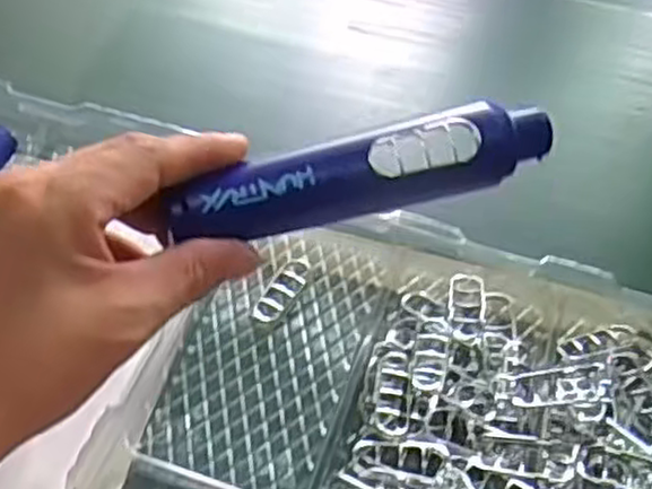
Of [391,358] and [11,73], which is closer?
[391,358]

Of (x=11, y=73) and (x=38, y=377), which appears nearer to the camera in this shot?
(x=38, y=377)

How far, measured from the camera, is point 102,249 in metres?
0.288

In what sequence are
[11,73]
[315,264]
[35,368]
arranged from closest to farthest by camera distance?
1. [35,368]
2. [315,264]
3. [11,73]

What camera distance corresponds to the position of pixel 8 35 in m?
0.672

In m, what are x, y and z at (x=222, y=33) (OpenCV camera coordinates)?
(-0.089, -0.181, 0.700)

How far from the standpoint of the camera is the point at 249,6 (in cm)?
71.9

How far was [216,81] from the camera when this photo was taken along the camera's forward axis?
2.224 feet

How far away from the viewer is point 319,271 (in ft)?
1.736

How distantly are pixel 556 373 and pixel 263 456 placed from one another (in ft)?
0.563

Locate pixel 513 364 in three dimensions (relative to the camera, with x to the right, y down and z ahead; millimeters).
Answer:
(112, 71, 485)

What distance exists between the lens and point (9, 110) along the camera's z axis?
1.930 ft

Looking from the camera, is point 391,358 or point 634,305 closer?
point 391,358

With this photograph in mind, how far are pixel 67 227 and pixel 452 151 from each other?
0.160 m

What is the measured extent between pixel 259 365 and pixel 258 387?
1.5 centimetres

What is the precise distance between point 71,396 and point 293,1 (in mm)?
527

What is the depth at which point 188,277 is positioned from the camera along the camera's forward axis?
1.000 feet

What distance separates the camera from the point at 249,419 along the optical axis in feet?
1.506

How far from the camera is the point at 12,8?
2.300ft

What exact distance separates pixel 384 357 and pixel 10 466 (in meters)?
0.210

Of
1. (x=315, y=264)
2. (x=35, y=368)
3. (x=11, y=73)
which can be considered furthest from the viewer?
(x=11, y=73)

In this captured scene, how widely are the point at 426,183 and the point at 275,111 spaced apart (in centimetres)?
34.7

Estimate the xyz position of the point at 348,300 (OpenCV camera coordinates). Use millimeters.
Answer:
(14, 36, 517)
